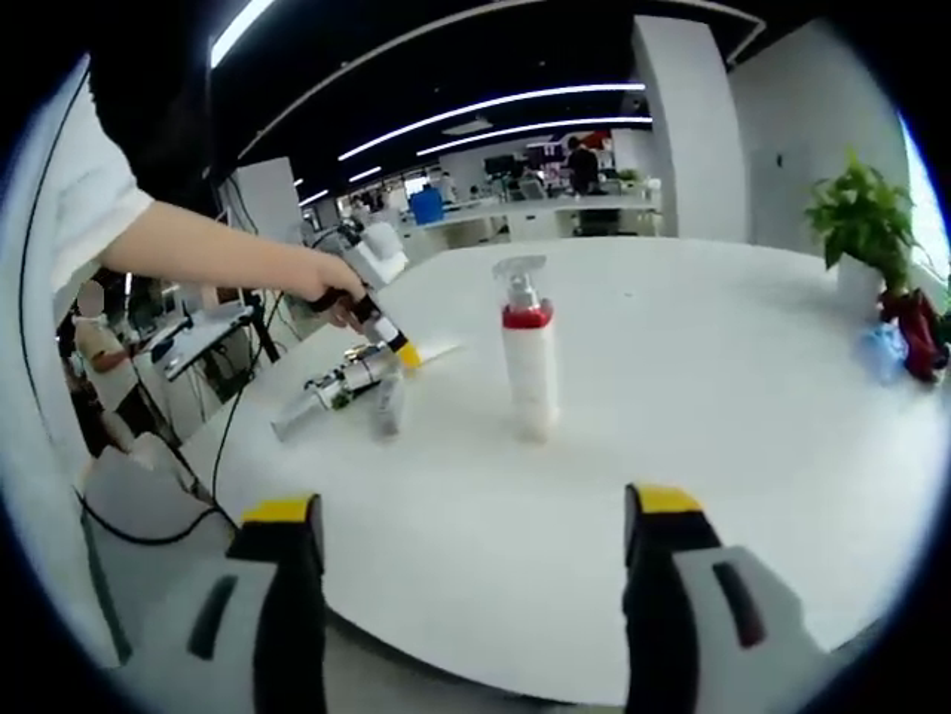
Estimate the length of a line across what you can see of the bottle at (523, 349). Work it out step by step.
Real span: about 4.0 cm
Edge pixels: (504, 352), (552, 346)
Span in pixels = sqrt((552 - 504)^2 + (352 - 346)^2) = 48 px
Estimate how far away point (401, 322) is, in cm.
63.7
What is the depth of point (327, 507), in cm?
25.6
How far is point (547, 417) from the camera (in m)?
0.277
